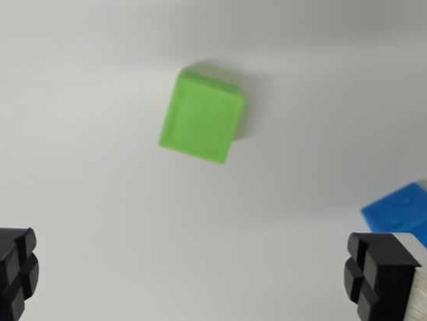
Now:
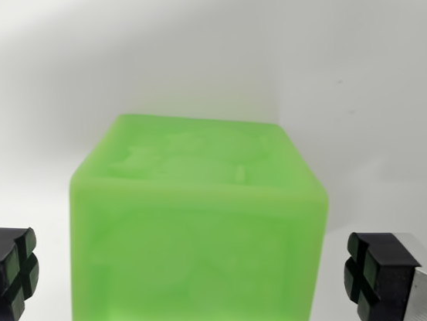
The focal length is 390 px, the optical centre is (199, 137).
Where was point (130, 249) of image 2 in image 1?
[187, 100]
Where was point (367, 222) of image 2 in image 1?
[265, 134]
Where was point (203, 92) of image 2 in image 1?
[214, 67]
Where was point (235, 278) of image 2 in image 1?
[214, 117]
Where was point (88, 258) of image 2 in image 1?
[174, 100]
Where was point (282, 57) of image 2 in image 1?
[246, 61]
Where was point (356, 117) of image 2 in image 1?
[268, 90]
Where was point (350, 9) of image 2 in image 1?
[272, 50]
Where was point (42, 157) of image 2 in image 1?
[147, 78]
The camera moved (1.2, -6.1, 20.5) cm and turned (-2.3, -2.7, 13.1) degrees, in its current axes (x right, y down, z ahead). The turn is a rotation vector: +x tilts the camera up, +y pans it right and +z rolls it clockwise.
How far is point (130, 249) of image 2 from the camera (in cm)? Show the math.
Match in image 1: (187, 100)
Lens distortion: small
With the camera's turn undone = (187, 100) rotated by (2.3, 2.7, -13.1) degrees = (195, 86)
Disparity in y = 86 - 249 = -163 px
Pixels from centre = 86 - 137 = -51 px
Depth = (focal length * move down - pixels from centre * move ahead) / disparity = (390 * (-6.1) - (-51) * 20.5) / (-163) = (-2379 - (-1045.5)) / (-163) = -1333.5 / (-163) = 8.2 cm
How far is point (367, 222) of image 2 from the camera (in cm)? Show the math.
Match in image 1: (265, 134)
Lens distortion: small
With the camera's turn undone = (265, 134) rotated by (2.3, 2.7, -13.1) degrees = (280, 101)
Disparity in y = 101 - 222 = -121 px
Pixels from centre = 101 - 137 = -36 px
Depth = (focal length * move down - pixels from centre * move ahead) / disparity = (390 * (-6.1) - (-36) * 20.5) / (-121) = (-2379 - (-738)) / (-121) = -1641 / (-121) = 13.6 cm
